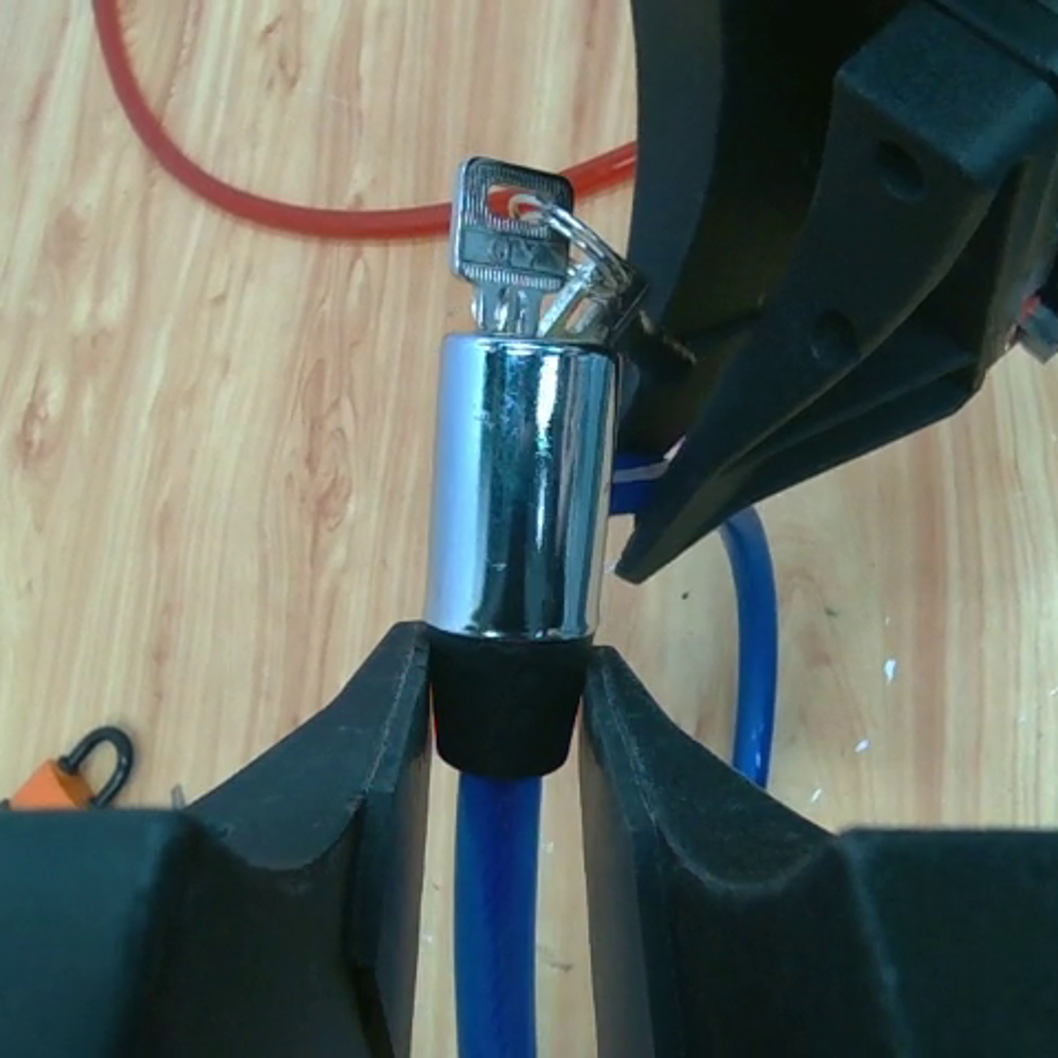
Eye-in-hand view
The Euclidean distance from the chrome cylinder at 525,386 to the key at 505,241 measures 2.1 centimetres.
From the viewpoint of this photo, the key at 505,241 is 12.4 centimetres away.
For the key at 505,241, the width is 1.5 centimetres.
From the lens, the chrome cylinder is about 11.8 centimetres away.
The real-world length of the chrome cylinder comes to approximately 3.8 centimetres.
